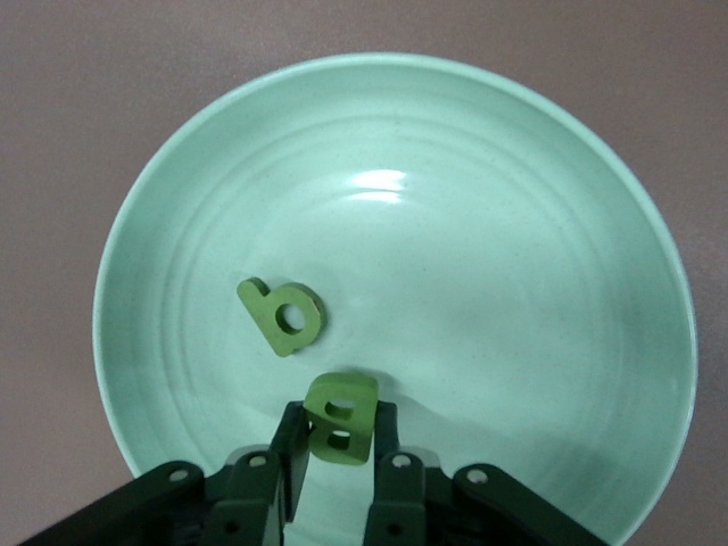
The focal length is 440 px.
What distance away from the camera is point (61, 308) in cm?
18.9

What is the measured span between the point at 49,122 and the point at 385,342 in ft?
0.523

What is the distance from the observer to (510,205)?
14.9cm

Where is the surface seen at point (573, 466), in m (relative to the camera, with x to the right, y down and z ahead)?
(0.074, 0.068, 0.157)

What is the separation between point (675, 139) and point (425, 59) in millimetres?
89

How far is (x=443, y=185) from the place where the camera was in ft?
0.499

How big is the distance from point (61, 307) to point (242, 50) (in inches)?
5.21

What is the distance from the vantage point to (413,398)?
169mm

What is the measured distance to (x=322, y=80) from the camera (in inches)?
5.24

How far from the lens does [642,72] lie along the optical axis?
0.143 metres

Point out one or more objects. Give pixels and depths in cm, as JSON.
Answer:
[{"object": "pale green plate", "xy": [546, 228], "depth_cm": 14.8}, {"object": "green letter", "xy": [284, 314], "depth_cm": 16.5}, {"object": "leaf-green chunky letter", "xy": [341, 416], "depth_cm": 15.1}]

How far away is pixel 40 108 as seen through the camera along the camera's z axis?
174mm

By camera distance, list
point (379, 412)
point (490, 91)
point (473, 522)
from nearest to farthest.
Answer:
1. point (473, 522)
2. point (490, 91)
3. point (379, 412)

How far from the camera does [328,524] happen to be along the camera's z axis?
0.179 metres

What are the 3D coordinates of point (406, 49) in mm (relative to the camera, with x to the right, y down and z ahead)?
(13, -79, 152)

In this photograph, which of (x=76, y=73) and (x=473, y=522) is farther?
(x=76, y=73)

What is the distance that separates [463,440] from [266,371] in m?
0.081

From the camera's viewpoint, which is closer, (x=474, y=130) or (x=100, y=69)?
(x=474, y=130)
